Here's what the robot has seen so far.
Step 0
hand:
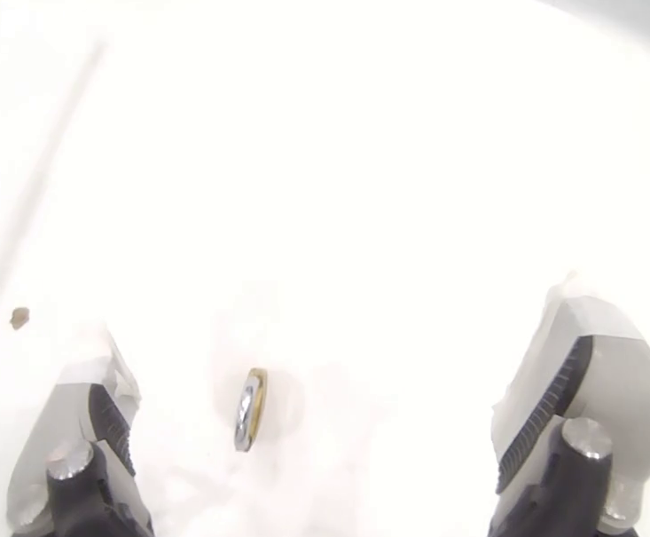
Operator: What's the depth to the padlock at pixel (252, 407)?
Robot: 0.246 m
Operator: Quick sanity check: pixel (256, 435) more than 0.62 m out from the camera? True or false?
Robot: false
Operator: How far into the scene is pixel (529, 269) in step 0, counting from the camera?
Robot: 0.290 m
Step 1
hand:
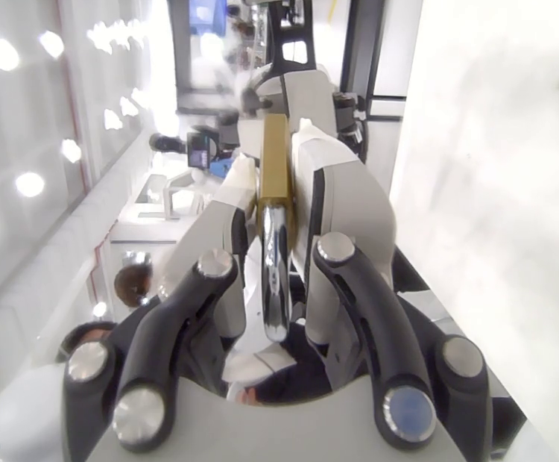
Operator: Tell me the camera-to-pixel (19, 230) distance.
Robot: 4.569 m
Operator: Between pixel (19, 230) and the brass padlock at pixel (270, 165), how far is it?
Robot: 5.518 m
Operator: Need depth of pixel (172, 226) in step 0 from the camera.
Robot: 0.282 m
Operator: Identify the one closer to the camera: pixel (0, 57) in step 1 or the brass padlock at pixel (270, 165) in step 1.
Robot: the brass padlock at pixel (270, 165) in step 1
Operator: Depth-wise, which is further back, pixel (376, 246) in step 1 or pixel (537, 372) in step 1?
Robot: pixel (537, 372) in step 1
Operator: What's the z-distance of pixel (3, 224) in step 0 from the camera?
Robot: 0.274 m
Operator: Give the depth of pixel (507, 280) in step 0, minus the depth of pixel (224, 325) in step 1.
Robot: 0.193 m
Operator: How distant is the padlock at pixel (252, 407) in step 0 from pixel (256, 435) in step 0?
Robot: 0.023 m
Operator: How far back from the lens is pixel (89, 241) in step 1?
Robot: 5.246 m
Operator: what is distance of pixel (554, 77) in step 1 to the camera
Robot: 0.251 m
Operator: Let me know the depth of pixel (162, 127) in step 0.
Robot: 0.297 m
